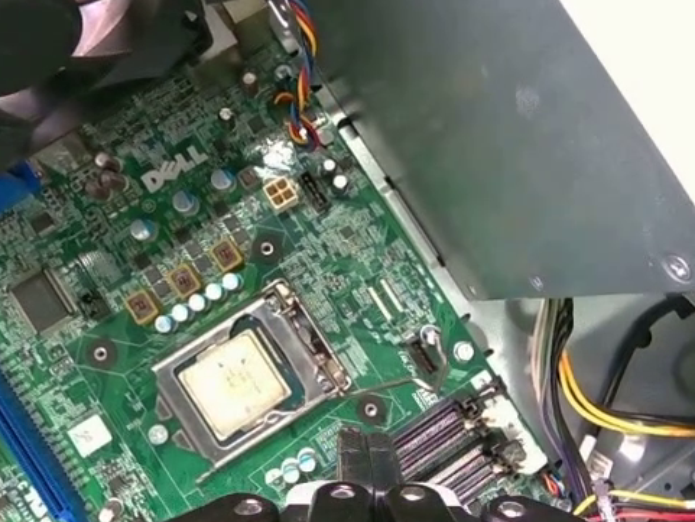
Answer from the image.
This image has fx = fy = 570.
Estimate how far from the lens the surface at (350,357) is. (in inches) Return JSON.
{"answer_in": 8.9}
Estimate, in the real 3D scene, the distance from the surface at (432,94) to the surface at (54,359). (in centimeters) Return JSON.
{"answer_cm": 16.9}
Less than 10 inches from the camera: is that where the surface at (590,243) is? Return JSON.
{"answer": true}
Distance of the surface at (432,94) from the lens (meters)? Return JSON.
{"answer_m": 0.158}
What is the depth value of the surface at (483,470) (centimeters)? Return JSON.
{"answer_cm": 22.0}
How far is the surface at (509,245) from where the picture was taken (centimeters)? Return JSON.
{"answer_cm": 16.8}
